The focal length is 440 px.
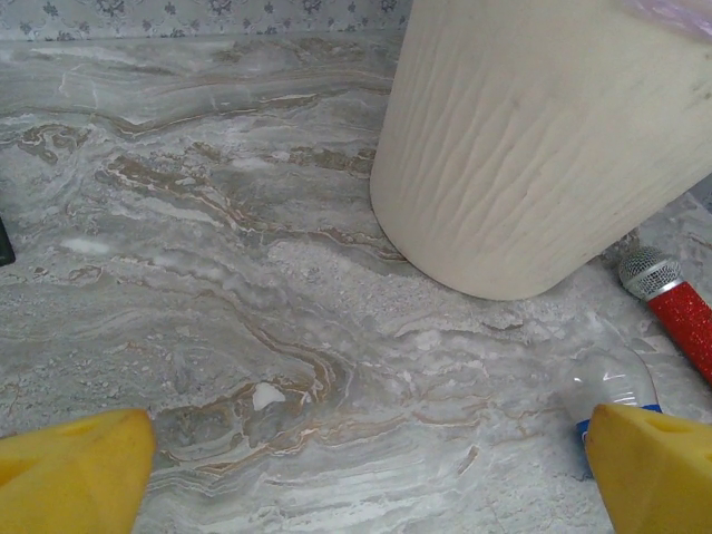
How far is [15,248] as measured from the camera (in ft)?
1.042

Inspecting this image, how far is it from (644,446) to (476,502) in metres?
0.253

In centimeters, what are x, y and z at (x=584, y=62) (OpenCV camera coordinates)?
(10.5, -9.4, 19.8)

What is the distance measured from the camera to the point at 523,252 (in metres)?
0.314

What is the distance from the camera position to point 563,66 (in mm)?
204

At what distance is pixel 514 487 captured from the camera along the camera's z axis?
0.300 meters

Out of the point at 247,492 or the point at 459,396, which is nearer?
the point at 247,492

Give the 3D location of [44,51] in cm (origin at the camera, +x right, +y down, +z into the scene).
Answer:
(-30.9, -21.3, 43.3)

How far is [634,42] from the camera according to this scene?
182mm

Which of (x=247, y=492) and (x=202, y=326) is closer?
(x=247, y=492)

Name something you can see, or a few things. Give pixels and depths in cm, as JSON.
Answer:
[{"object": "bin wall", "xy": [535, 145], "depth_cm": 24.0}]

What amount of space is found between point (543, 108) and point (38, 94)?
1.427 feet

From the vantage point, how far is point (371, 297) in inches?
14.24

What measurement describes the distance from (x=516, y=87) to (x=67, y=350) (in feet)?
1.042

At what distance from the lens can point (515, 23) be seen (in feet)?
0.679

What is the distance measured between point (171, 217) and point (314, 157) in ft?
0.493

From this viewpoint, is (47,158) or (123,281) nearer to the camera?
(123,281)

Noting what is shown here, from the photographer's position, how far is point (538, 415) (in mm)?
335
